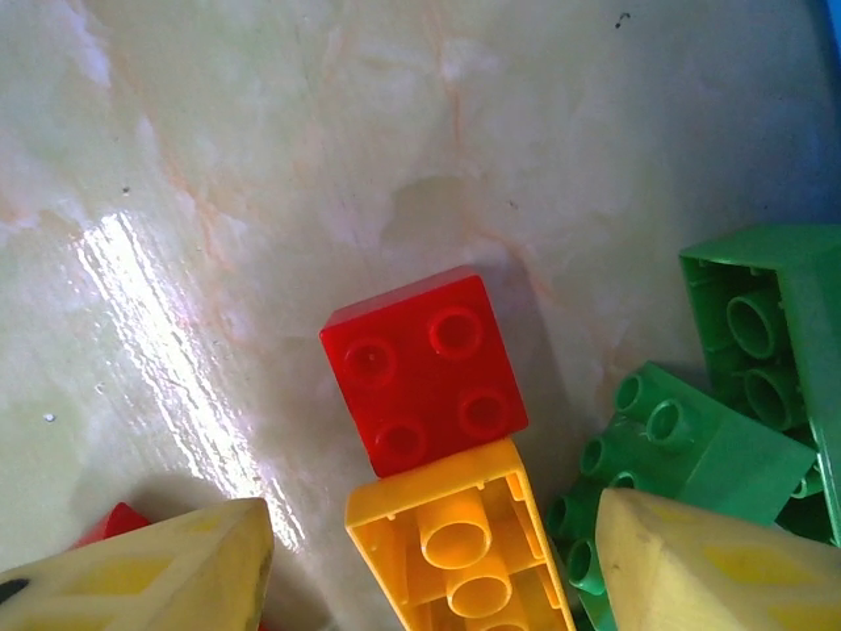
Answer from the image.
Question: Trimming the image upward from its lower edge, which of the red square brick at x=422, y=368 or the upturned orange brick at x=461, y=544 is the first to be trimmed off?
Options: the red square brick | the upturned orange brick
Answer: the upturned orange brick

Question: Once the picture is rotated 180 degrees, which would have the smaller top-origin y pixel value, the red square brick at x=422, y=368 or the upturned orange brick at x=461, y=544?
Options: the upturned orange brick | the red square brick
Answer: the upturned orange brick

